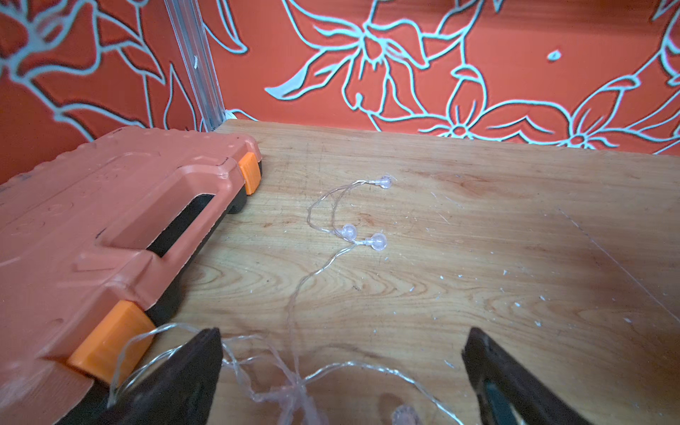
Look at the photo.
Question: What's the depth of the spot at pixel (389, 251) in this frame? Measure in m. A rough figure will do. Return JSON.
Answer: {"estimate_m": 0.25}

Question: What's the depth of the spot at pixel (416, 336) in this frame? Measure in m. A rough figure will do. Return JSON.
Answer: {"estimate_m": 0.18}

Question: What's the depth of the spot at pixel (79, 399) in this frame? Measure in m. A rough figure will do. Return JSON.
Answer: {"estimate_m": 0.12}

